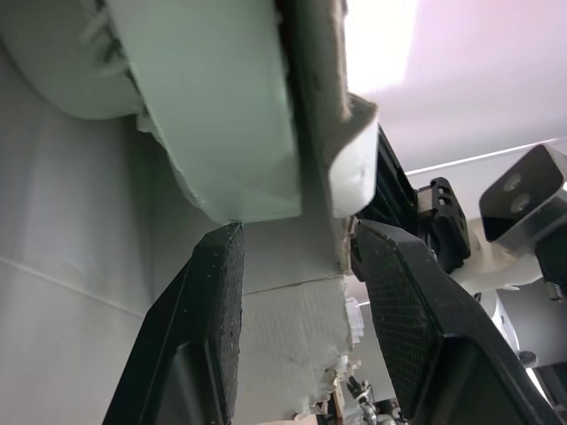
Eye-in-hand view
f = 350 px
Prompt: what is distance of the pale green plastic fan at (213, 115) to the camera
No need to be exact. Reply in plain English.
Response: About 67mm from the camera.

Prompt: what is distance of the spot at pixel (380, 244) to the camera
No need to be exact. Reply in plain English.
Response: About 80mm from the camera.

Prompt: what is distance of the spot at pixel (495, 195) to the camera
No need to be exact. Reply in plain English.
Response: About 165mm from the camera.

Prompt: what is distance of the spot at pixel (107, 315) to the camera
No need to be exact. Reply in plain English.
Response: About 111mm from the camera.

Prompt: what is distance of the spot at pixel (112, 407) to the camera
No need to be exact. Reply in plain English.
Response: About 53mm from the camera.

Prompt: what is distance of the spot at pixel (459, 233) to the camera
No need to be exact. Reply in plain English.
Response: About 164mm from the camera.

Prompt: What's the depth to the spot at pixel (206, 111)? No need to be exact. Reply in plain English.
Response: 66mm, roughly.

